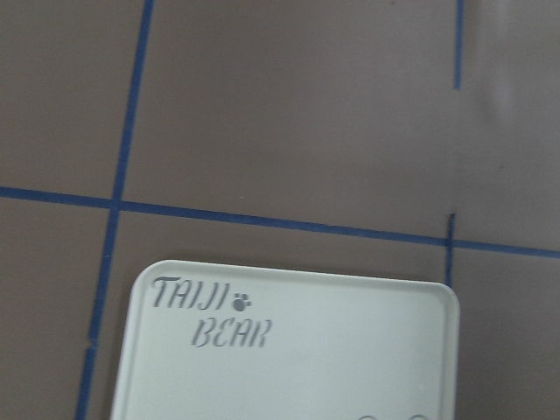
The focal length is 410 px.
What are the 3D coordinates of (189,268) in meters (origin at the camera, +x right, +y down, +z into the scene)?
(-0.094, 0.058, 0.422)

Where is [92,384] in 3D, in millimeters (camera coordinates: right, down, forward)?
(-180, 165, 389)

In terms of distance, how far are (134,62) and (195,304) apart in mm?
265

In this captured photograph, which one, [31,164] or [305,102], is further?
[305,102]

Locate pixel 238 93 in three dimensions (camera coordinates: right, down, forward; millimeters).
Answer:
(-48, -136, 464)

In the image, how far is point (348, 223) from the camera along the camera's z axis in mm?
483

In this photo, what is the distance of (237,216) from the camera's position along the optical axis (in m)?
0.448

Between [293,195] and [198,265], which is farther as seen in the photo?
[293,195]

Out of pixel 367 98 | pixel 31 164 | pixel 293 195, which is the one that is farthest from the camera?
pixel 367 98

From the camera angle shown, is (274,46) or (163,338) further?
(274,46)

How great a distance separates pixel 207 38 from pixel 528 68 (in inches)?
18.12

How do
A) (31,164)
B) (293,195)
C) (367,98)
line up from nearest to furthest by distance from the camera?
(31,164) < (293,195) < (367,98)

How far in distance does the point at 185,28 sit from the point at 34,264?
0.964 ft

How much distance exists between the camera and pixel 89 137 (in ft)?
1.359

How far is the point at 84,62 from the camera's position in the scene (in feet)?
1.381

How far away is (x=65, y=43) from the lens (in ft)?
1.371

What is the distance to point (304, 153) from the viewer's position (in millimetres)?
478

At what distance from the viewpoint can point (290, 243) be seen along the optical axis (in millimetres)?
461

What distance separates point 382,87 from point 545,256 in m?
0.325

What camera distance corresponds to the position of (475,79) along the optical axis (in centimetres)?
56.0

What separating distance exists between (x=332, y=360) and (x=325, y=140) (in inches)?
9.99

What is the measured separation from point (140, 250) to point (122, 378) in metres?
0.124

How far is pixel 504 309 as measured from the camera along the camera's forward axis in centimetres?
53.1
